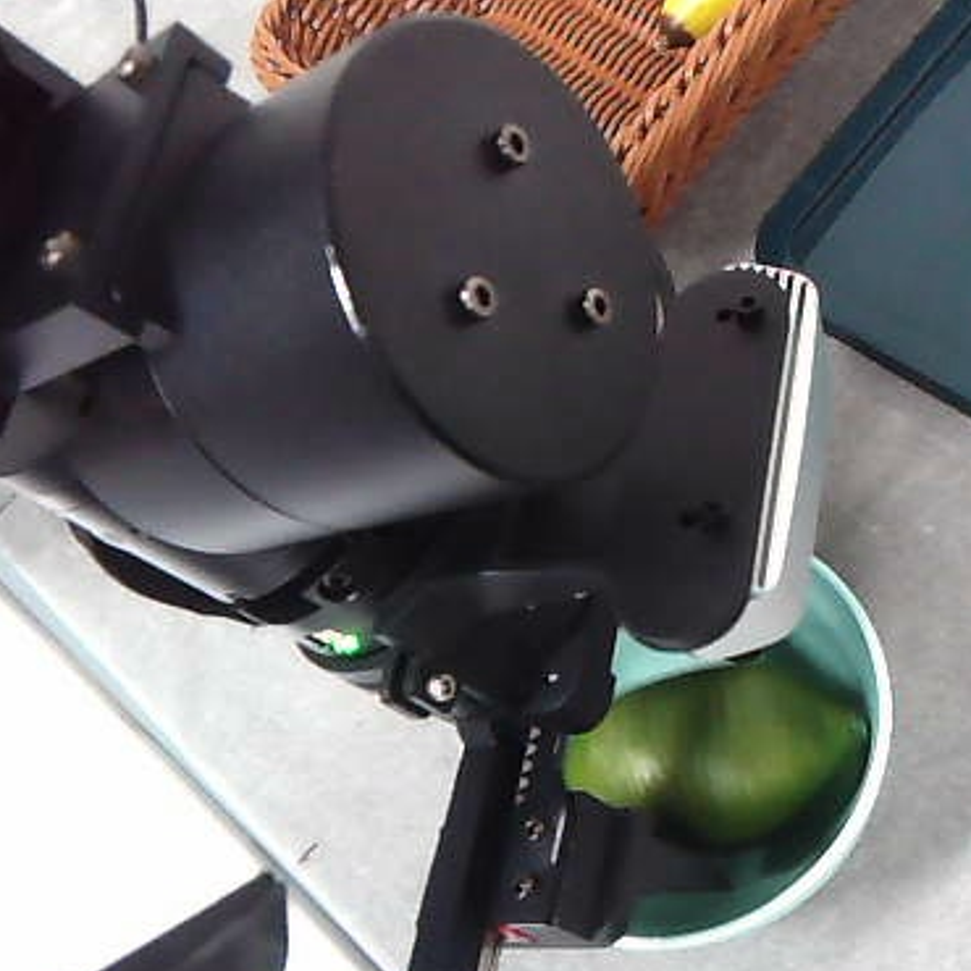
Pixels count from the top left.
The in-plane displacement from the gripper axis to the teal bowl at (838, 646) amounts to 5.2 cm right and 5.0 cm down.
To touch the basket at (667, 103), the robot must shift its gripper 0.7 cm right, 9.0 cm up and 30.8 cm forward.
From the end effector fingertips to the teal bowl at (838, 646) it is 20.7 cm.
